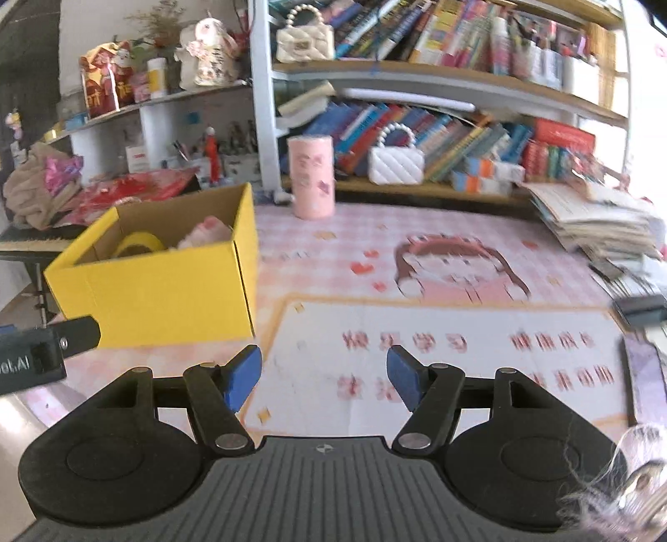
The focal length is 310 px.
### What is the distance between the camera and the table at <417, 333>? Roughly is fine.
34 centimetres.

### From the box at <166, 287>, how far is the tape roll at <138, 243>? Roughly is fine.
15 centimetres.

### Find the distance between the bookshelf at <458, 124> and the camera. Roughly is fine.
65 centimetres.

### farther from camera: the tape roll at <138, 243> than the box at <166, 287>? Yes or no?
Yes.

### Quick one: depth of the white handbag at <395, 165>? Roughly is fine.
67 centimetres.

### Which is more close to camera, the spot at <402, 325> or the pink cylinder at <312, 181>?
The spot at <402, 325>.

